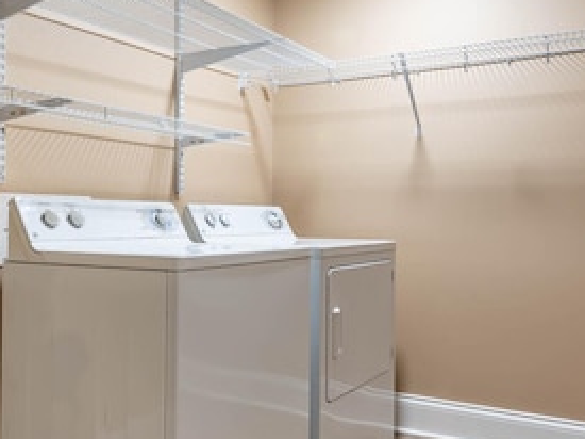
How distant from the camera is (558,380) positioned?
2.43 meters

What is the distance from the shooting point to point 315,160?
118 inches

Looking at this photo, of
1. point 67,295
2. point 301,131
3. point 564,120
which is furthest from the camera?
point 301,131

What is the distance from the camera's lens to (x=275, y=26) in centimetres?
312

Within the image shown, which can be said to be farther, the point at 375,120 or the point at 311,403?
the point at 375,120

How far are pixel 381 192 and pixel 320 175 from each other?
0.33 meters

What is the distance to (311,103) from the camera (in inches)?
119

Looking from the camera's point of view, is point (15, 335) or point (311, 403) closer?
point (15, 335)

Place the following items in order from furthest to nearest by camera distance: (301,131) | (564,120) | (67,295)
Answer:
1. (301,131)
2. (564,120)
3. (67,295)

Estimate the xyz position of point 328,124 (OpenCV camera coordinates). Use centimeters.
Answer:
(18, -46, 297)

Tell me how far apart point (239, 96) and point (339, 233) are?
0.80 metres

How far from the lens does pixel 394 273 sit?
2.66 metres

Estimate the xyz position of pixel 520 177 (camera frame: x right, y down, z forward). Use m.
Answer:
(0.95, -0.17, 2.51)

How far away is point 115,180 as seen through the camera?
222 cm

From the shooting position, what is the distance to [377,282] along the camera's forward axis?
2.40 meters

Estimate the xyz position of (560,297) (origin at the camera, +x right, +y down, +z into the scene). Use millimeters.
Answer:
(1078, 312, 2425)

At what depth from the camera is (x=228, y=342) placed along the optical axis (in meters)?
1.60

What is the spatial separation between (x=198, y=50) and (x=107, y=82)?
469mm

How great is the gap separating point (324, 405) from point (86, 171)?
44.7 inches

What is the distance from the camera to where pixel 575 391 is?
2398 mm

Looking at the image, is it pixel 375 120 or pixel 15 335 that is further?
pixel 375 120

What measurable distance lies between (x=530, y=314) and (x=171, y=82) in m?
1.74

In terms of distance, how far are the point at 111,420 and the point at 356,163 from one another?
1739mm
